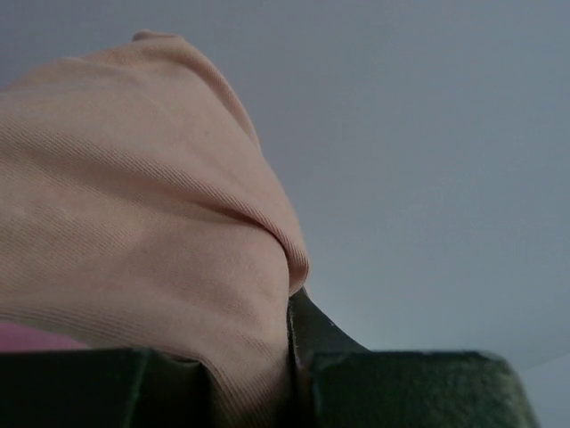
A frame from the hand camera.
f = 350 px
more distant of the surface at (x=428, y=284) / the surface at (x=95, y=176):
The surface at (x=428, y=284)
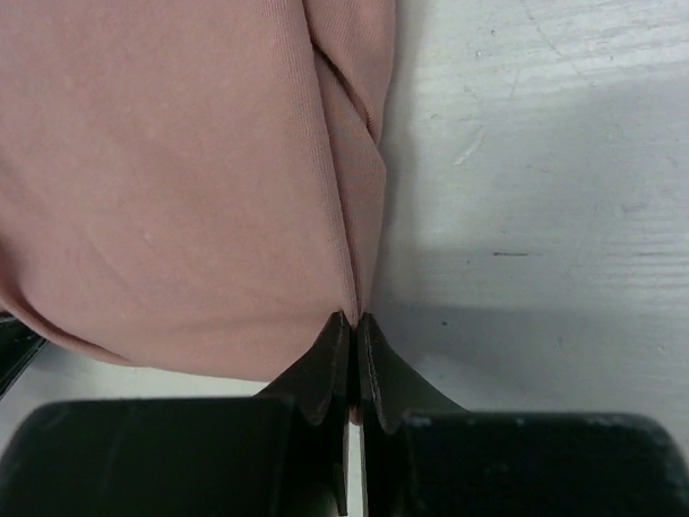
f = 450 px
more distant of the surface at (x=558, y=220) / the surface at (x=87, y=260):
The surface at (x=87, y=260)
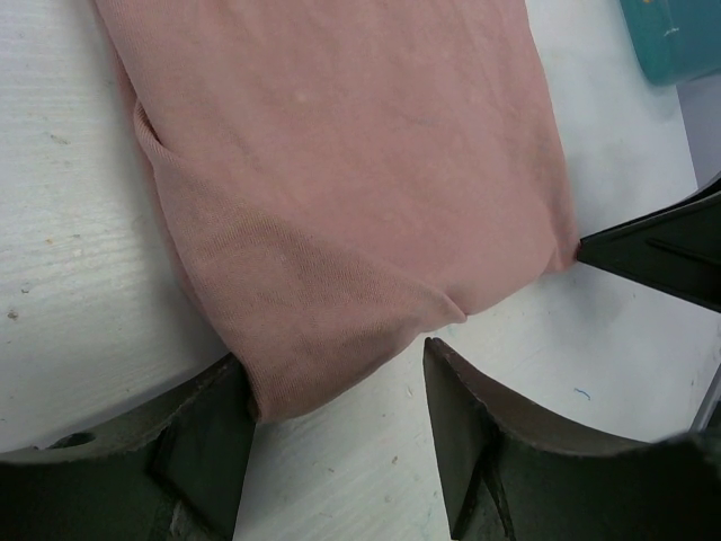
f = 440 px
more distant of the surface at (x=379, y=499) / the surface at (x=671, y=129):
The surface at (x=671, y=129)
